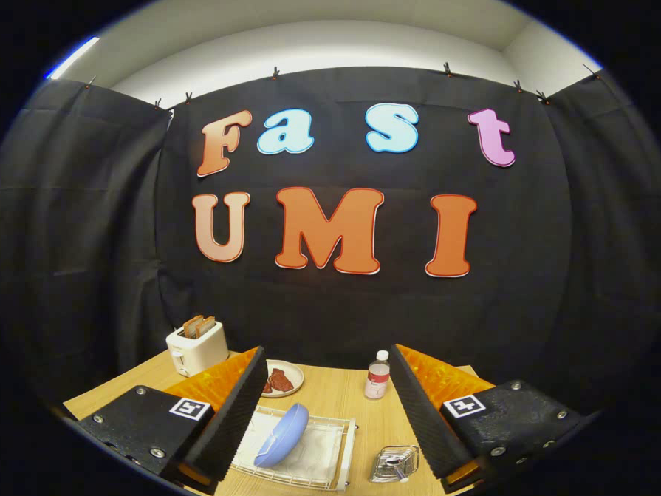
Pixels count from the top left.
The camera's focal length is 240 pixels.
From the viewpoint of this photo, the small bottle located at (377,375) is 51 centimeters away.
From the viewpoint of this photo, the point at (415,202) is 70 centimeters away.
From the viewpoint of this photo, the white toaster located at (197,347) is 55 centimeters away.
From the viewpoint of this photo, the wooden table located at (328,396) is 56 centimeters away.
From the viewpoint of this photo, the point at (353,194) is 73 centimeters away.
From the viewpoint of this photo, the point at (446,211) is 68 centimeters away.
